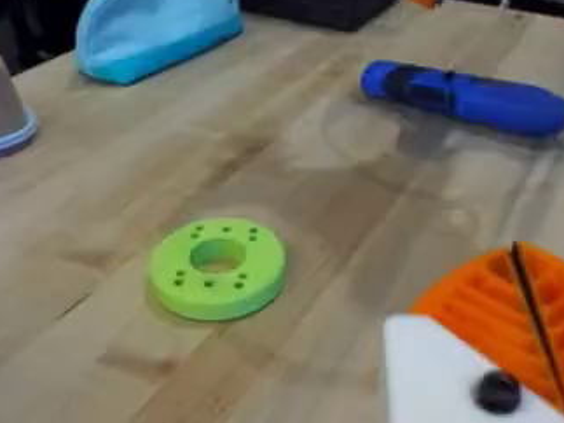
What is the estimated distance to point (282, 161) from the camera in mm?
560

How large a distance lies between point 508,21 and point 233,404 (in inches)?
27.33

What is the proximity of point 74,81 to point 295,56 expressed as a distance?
24.3cm

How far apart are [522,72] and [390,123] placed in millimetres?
204

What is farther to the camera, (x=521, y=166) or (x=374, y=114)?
(x=374, y=114)

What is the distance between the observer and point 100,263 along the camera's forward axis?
0.454 meters

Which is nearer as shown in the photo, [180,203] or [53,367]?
[53,367]

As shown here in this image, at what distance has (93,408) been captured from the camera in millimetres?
353

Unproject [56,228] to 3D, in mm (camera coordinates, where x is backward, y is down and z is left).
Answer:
(-491, 13, 164)

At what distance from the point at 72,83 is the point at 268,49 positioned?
22.0cm

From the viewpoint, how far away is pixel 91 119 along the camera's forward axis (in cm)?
63.1

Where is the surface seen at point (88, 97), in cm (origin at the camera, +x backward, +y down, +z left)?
(-67.4, -11.5, 19.3)

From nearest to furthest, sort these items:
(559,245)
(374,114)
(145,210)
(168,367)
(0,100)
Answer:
1. (168,367)
2. (559,245)
3. (145,210)
4. (0,100)
5. (374,114)

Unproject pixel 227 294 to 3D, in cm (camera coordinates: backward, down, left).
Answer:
(-39.6, 5.1, 3.3)

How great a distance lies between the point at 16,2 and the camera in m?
2.511

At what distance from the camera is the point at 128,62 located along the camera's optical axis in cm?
68.5

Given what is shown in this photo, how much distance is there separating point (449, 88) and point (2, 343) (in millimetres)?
428

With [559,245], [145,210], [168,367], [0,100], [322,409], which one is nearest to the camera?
[322,409]

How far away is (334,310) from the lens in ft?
1.330

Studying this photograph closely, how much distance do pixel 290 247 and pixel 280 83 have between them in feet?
0.936

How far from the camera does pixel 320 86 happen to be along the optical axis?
68.4cm

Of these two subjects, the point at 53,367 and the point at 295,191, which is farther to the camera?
the point at 295,191

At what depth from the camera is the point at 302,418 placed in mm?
339
